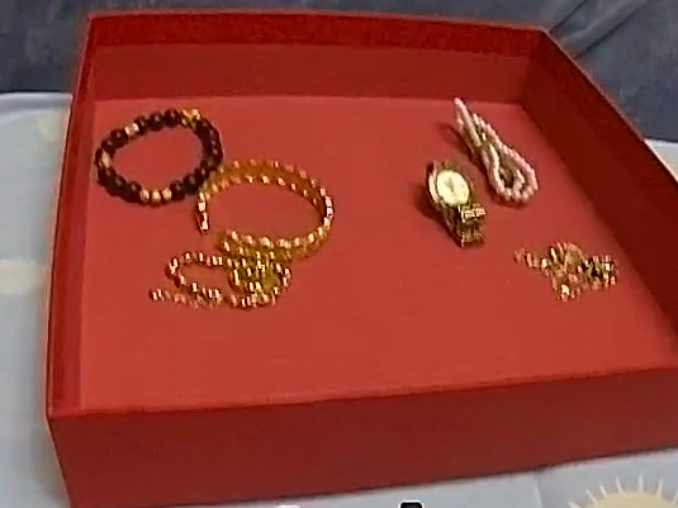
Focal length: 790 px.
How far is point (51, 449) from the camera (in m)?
0.229
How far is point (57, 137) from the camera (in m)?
0.341
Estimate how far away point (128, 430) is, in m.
0.191
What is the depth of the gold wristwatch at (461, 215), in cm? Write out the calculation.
Real size ≈ 4.0 cm
Endpoints: (434, 164), (477, 244)
Size in pixels = sqrt((477 - 434)^2 + (244 - 164)^2) = 91 px
Distance from the camera = focal length * real size / size in pixels = 790 * 4.0 / 91 = 34.7 cm
